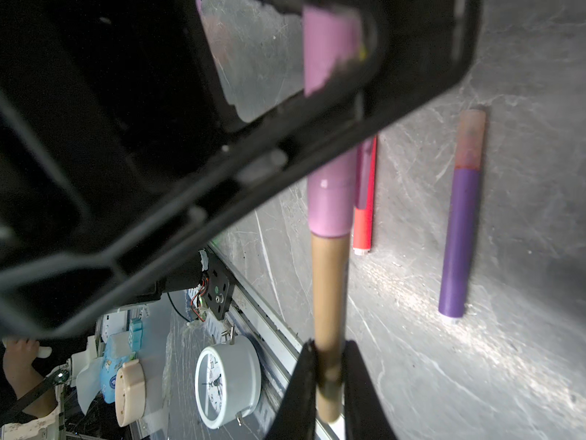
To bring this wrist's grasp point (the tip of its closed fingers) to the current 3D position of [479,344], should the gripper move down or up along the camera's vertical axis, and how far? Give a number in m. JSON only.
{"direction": "down", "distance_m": 0.030}

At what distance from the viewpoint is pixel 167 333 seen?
0.585 metres

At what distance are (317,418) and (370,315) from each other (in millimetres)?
121

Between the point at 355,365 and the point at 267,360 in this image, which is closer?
the point at 355,365

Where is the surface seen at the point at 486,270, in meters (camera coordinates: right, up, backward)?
(0.128, -0.032, -0.147)

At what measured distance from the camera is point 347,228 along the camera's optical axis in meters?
0.073

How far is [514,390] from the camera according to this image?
0.445ft

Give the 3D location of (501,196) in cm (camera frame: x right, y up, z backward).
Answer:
(13.5, 1.4, -14.1)

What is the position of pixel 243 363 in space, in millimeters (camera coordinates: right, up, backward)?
(-56, -161, -313)

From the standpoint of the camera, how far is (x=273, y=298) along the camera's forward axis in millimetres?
320

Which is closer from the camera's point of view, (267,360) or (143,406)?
(267,360)

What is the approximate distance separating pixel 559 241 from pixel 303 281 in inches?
8.51

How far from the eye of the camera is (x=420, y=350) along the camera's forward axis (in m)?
0.180

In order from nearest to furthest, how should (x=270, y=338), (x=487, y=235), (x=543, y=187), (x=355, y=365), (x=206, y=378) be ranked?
1. (x=355, y=365)
2. (x=543, y=187)
3. (x=487, y=235)
4. (x=270, y=338)
5. (x=206, y=378)

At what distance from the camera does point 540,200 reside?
0.414 feet

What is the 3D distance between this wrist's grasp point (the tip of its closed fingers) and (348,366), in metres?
0.019

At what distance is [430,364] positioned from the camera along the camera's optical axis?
174 mm

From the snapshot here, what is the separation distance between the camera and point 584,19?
0.363ft

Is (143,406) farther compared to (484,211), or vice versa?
(143,406)

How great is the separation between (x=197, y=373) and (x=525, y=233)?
0.380 metres

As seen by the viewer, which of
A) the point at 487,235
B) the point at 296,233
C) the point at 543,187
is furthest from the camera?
the point at 296,233

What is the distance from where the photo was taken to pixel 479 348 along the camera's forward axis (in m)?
0.150

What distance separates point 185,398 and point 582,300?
586 mm

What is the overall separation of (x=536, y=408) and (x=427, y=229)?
11.6cm

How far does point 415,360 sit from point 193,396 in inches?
17.34

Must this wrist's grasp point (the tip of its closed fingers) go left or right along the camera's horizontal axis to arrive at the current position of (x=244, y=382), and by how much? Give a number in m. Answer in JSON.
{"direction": "left", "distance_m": 0.066}

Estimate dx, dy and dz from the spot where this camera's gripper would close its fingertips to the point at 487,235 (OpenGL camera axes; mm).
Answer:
(116, 38, -52)
